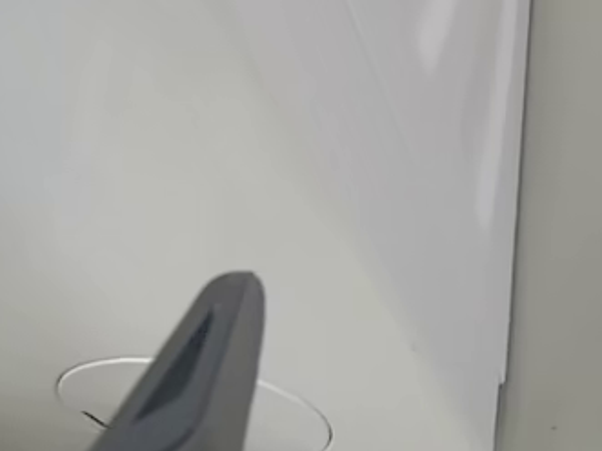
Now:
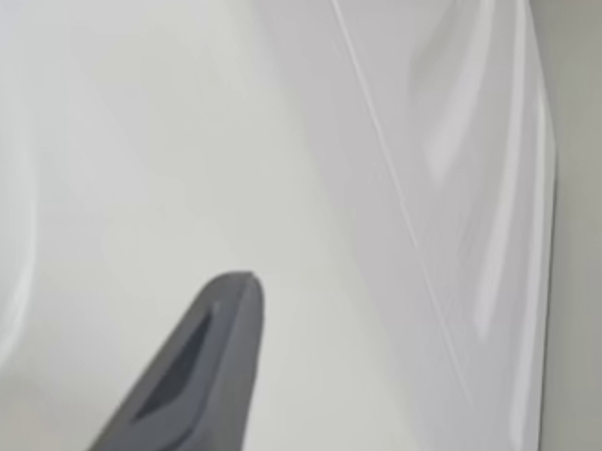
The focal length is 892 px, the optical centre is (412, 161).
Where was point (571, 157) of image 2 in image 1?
out of view
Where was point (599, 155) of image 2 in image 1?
out of view
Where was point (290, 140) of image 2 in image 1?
out of view
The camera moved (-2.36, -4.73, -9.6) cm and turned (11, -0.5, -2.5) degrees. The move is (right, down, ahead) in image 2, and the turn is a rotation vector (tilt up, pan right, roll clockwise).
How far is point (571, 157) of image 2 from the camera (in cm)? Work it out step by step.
Match in image 1: out of view, so can't triangulate
Estimated depth: about 74.1 cm
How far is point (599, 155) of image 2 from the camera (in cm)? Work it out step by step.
Match in image 1: out of view, so can't triangulate
Estimated depth: about 73.2 cm
